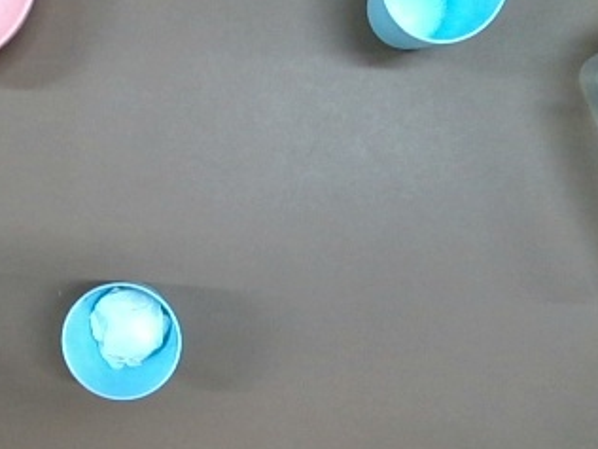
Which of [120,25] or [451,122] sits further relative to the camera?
[451,122]

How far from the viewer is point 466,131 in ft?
1.822

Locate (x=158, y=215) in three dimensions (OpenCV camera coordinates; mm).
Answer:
(-103, -7, 528)

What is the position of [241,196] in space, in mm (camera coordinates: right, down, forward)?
(-43, -20, 536)

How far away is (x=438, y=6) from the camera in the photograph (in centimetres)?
53.9

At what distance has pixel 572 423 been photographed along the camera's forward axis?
581mm

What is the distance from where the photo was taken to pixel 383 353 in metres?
0.557

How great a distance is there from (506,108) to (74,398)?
1.243 feet

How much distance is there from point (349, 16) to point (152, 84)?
145mm

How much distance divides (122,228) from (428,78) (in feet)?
0.793

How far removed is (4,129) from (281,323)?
244mm

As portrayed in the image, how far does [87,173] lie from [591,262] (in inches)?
14.76

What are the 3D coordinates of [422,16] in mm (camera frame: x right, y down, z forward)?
(82, -140, 539)

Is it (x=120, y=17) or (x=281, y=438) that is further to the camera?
(x=281, y=438)

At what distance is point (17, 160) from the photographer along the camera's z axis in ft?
1.679

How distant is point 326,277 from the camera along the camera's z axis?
1.798 feet

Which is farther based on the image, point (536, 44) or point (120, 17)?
point (536, 44)

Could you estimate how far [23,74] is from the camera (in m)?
0.509

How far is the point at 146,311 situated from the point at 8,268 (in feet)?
0.364

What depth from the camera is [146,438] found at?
0.537m

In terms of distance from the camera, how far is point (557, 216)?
22.38 inches
